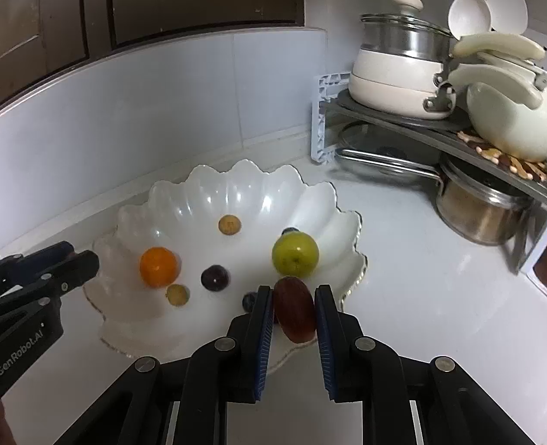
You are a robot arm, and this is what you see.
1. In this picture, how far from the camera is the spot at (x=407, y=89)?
It's about 285 millimetres away.
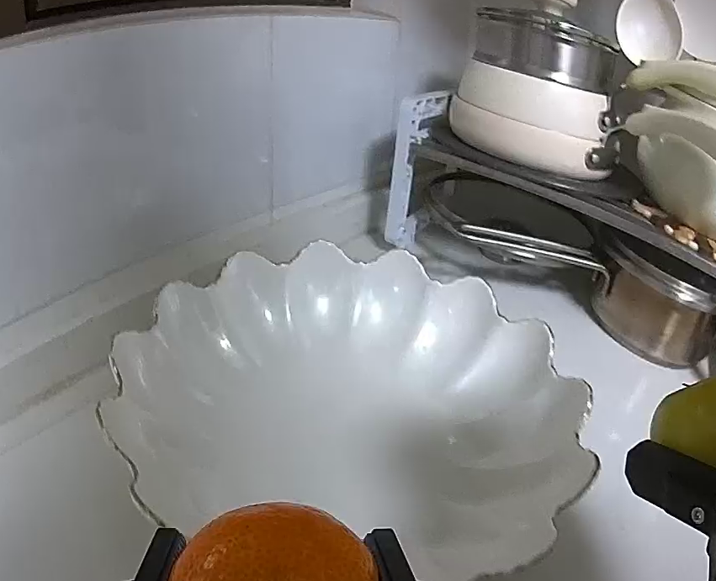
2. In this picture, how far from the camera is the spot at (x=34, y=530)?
It's about 230 millimetres away.
